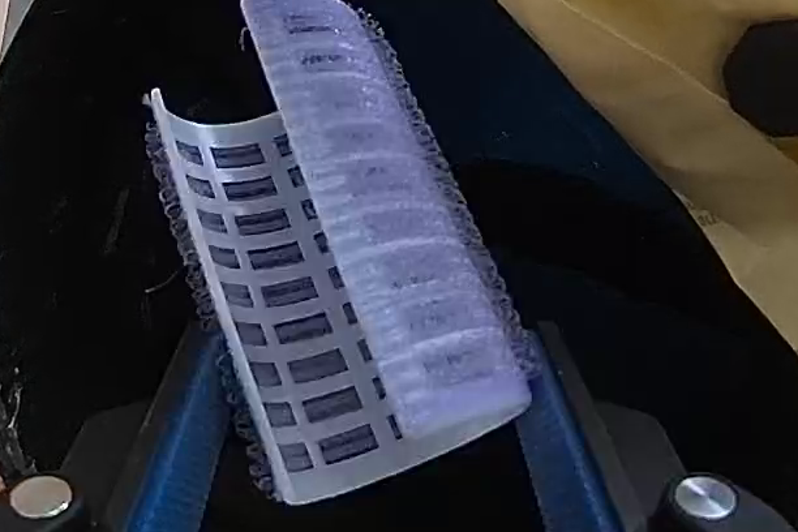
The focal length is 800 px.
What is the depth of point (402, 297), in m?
0.099
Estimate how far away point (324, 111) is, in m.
0.111
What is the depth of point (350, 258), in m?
0.100
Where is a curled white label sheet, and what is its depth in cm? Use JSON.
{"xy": [361, 247], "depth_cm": 10.1}
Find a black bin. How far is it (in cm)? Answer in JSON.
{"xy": [64, 116], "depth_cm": 18.1}
